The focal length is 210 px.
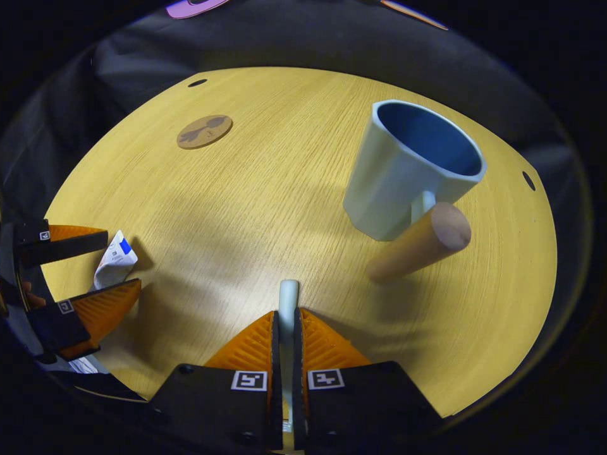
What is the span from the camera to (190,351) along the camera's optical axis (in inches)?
4.80

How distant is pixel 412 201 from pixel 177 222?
0.199 metres

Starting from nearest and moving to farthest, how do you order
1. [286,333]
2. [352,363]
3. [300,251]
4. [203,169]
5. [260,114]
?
[352,363], [286,333], [300,251], [203,169], [260,114]

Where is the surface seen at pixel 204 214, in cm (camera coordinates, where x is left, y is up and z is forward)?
(9.4, 1.5, 17.7)

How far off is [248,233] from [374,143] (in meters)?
0.126

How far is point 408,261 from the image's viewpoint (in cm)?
9.0

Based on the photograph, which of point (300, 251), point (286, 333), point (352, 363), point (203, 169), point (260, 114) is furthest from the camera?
point (260, 114)

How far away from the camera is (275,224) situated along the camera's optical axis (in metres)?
0.173

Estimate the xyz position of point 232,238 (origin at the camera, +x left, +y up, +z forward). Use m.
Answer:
(0.061, -0.011, 0.168)

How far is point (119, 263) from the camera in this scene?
0.414ft

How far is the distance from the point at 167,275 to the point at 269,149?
0.609 ft

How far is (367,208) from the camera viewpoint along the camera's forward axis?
13.8 cm

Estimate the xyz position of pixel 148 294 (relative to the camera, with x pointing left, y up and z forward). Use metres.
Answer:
(0.146, -0.072, 0.140)

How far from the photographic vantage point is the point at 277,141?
21.9 centimetres

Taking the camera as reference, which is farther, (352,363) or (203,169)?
(203,169)

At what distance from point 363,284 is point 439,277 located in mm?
80

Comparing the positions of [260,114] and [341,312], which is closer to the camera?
[341,312]

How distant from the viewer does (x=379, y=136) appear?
0.091 meters

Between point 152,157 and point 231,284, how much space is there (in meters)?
0.242

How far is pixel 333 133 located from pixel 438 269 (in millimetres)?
210

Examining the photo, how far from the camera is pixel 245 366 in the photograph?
0.230 ft

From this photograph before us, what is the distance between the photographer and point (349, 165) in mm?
204

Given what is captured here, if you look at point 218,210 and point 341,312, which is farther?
point 218,210
